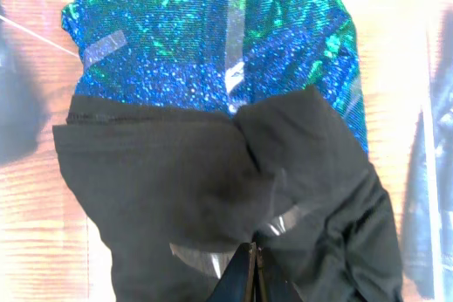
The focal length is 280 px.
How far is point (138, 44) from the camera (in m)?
0.200
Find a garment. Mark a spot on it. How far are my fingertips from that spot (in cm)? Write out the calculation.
Where the fingertips would meet: at (255, 258), depth ≈ 9.5 cm
Garment: at (183, 175), depth ≈ 18.7 cm
Forward = object depth - fingertip depth = 18.7 - 9.5 = 9.2 cm
Right of the fingertips ≈ -4.8 cm
Down from the fingertips ≈ -2.2 cm
Distance = sqrt(forward^2 + right^2 + down^2) = sqrt(9.2^2 + (-4.8)^2 + (-2.2)^2) = 10.6 cm
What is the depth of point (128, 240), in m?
0.189
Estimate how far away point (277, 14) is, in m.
0.208
